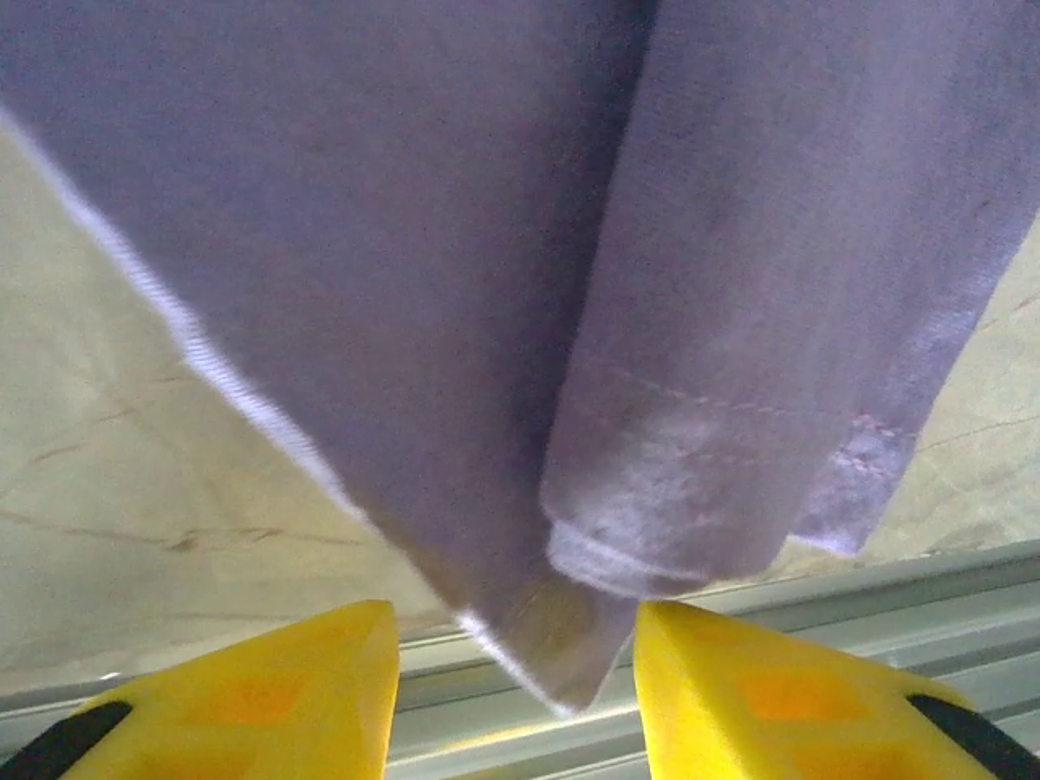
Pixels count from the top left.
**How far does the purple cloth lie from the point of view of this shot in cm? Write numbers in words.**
eight centimetres

